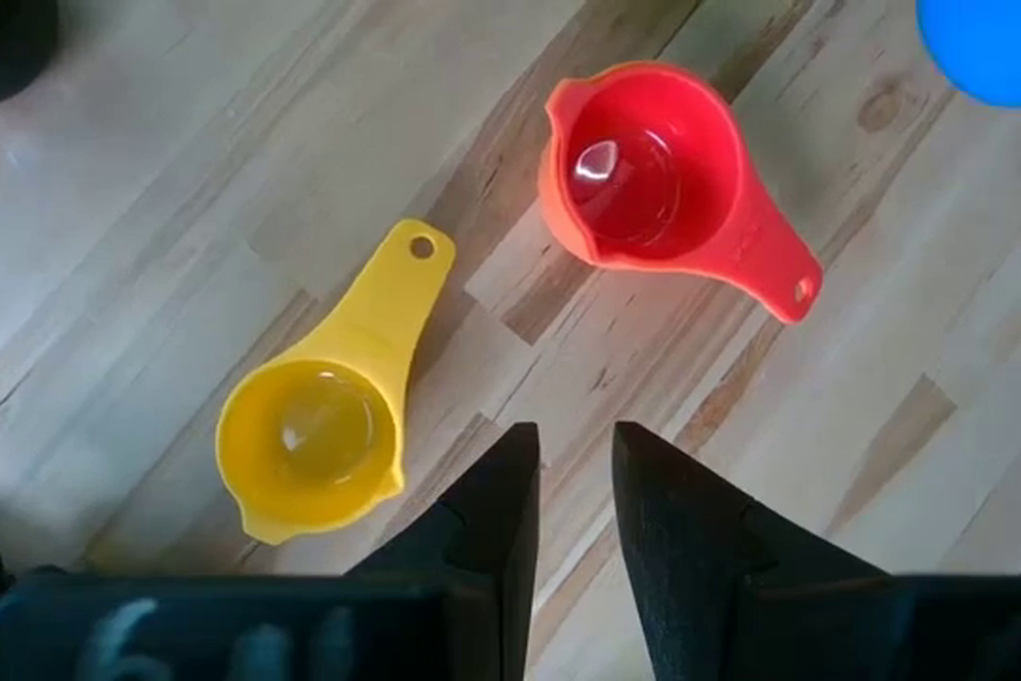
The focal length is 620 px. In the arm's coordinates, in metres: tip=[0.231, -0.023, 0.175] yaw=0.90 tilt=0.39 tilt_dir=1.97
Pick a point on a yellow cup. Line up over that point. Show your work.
Yellow cup: pixel (314, 432)
Spot straight below the gripper: (473, 383)
Gap right in the picture ≈ -0.073 m
Gap up in the picture ≈ -0.021 m
Picture right, in the arm's axes = (cos(yaw), sin(yaw)) = (cos(0.90), sin(0.90)) = (0.622, 0.783)
Picture up, in the arm's axes = (-sin(yaw), cos(yaw)) = (-0.783, 0.622)
Move = gap right * picture right + gap up * picture up = -0.073 * (0.622, 0.783) + (-0.021) * (-0.783, 0.622) = (-0.029, -0.070) m
Target = tip + move = (0.231, -0.023) + (-0.029, -0.070) = (0.202, -0.093) m
Length of the move = sqrt((-0.029)^2 + (-0.070)^2) = 0.076 m
Lined up before the move (within 0.02 m)? 0.076 >= 0.02, so no
